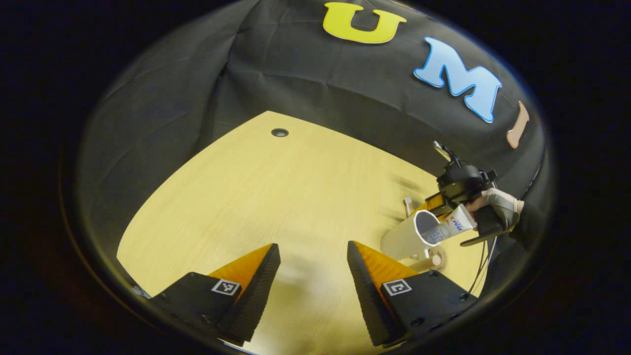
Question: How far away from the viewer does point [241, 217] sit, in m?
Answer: Its depth is about 0.254 m.

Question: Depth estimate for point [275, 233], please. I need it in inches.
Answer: Approximately 9.9 in.

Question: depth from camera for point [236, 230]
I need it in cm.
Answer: Depth: 23.3 cm.

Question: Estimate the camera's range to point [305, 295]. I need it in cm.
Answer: It's 18.2 cm away.

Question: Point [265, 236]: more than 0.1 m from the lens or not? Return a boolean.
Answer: True

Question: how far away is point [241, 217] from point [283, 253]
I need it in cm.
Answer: roughly 10.4 cm

